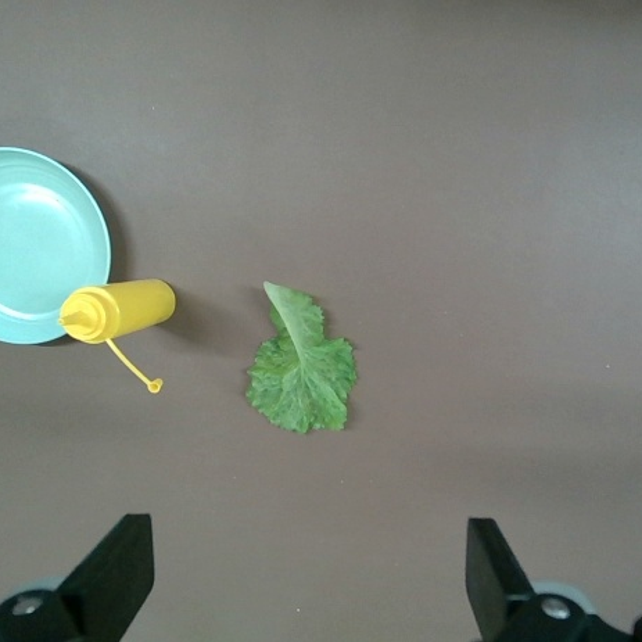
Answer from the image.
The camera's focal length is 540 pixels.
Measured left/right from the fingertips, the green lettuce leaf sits 0.036 meters left.
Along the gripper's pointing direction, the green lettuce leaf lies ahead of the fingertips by 0.398 meters.
